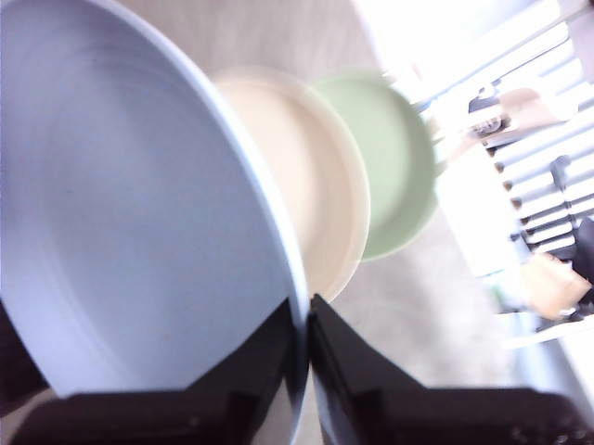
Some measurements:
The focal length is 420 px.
Tell which is farther away: the point at (306, 344) or the point at (26, 37).
[A] the point at (26, 37) [B] the point at (306, 344)
Answer: A
Compute the depth of the blue plate seen at (121, 204) in camera coordinates.
[A] 67mm [B] 276mm [C] 172mm [D] 107mm
Answer: C
What's the z-distance of the point at (185, 269) from the camera?
[A] 79mm [B] 18mm [C] 38mm [D] 164mm
Answer: D
Taking the point at (148, 342) as the reference, how far behind it is the point at (449, 339) in depth?
[A] 485mm [B] 329mm
Answer: A
Depth-wise, the point at (108, 84) or the point at (311, 290): which comes first?
[A] the point at (108, 84) [B] the point at (311, 290)
Answer: A
